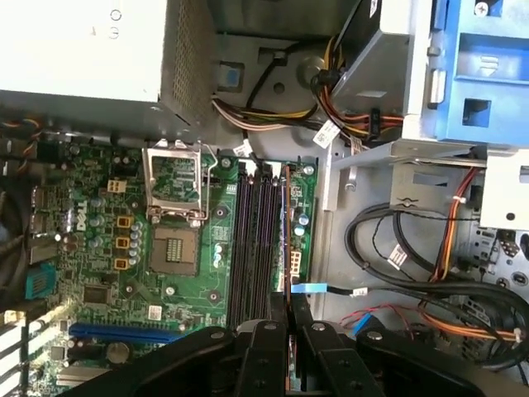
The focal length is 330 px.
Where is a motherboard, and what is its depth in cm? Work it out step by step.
Position in the image: (153, 266)
Edges: (37, 268), (307, 278)
Size in pixels = sqrt((307 - 37)^2 + (278 - 268)^2) = 270 px
Physical size ≈ 23.2 cm
Distance = focal length * physical size / size in pixels = 330 * 23.2 / 270 = 28.4 cm
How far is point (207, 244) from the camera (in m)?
0.289
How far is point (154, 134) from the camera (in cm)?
24.8
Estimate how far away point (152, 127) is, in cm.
21.7
